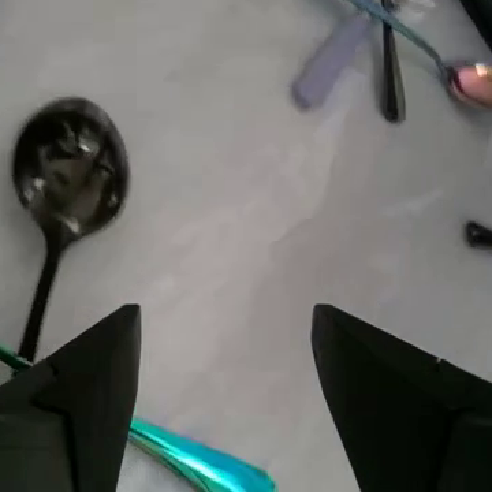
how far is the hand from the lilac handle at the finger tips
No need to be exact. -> 23cm
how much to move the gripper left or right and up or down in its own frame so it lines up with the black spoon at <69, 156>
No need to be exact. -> Left: 5cm, up: 3cm
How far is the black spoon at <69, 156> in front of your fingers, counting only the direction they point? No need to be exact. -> 7cm
